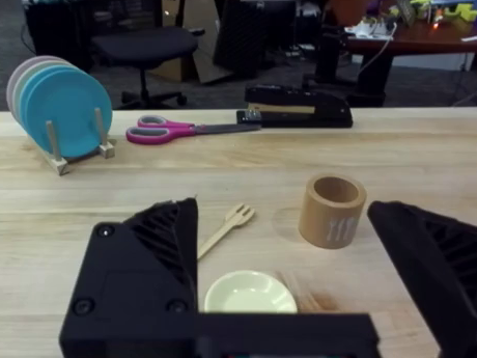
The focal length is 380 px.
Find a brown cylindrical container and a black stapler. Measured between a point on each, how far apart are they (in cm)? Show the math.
Brown cylindrical container: pixel (333, 210), depth ~ 36.6 cm
Black stapler: pixel (298, 105), depth ~ 59.1 cm
Gap in the image plane ~ 15.0 cm
Depth gap = 59.1 - 36.6 = 22.5 cm
Total distance = sqrt(gap in the image plane**2 + depth gap**2) = sqrt(15.0**2 + 22.5**2) = 27.0 cm
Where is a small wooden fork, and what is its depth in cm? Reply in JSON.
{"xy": [224, 228], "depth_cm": 41.5}
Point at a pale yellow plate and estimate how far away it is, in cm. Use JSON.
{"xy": [249, 294], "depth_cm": 34.6}
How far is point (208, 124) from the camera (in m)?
0.615
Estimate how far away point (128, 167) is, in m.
0.519
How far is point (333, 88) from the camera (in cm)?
275.7
